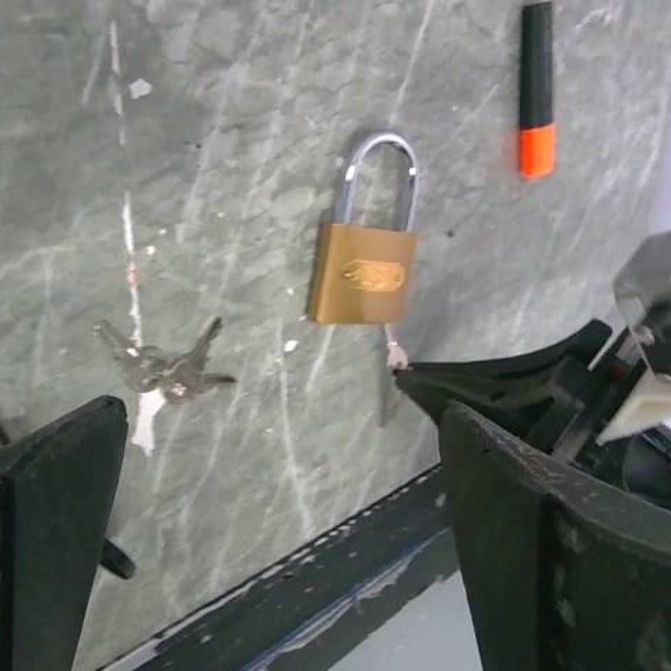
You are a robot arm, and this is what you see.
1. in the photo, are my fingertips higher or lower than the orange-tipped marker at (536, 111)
Lower
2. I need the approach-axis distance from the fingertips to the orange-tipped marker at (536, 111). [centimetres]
28.3
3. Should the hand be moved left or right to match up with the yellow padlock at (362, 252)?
right
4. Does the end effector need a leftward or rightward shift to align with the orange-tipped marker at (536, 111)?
right
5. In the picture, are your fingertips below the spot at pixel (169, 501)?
No
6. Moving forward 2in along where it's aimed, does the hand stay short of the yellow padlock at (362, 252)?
Yes
